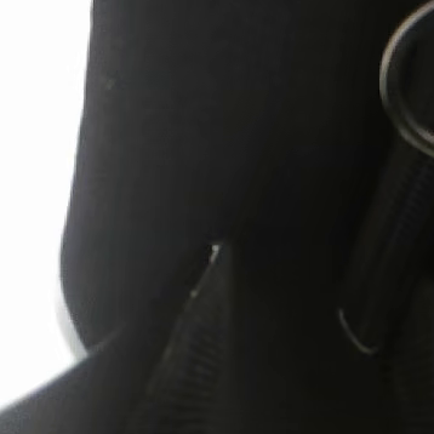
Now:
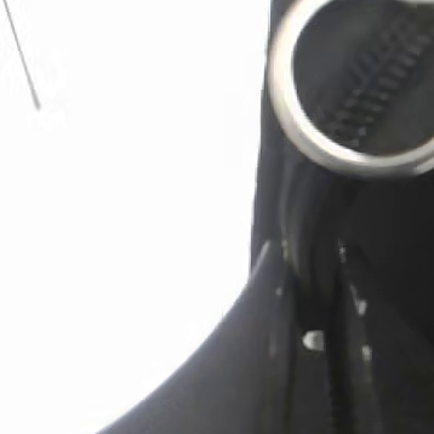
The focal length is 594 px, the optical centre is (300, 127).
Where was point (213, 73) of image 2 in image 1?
out of view
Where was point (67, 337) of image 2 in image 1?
out of view
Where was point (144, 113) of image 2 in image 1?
out of view
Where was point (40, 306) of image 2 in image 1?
out of view
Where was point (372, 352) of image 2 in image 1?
on the gripper
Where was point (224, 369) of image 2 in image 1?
on the gripper
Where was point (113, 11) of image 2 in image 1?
out of view
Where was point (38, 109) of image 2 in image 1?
out of view
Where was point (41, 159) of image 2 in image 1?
out of view
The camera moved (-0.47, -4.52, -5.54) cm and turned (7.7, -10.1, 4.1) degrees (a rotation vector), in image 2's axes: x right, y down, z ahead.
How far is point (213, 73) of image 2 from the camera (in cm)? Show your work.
Match in image 1: out of view, so can't triangulate
Estimated depth ≈ 46.8 cm
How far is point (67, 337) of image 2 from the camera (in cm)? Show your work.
Match in image 1: out of view, so can't triangulate
Estimated depth ≈ 27.1 cm
